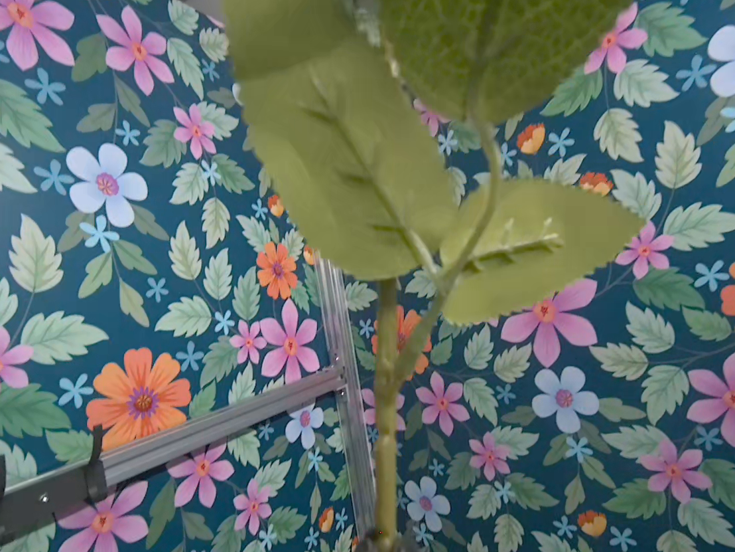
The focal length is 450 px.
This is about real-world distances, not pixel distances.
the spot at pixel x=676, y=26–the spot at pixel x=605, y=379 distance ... 15.7 in.
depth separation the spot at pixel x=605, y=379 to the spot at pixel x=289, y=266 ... 7.6 in.
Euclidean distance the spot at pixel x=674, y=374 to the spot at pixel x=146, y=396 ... 25.5 in.
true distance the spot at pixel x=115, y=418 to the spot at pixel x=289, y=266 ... 13.2 in.
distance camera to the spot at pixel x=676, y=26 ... 19.9 in.
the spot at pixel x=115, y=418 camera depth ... 20.2 in.
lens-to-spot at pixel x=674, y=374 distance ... 20.6 in.
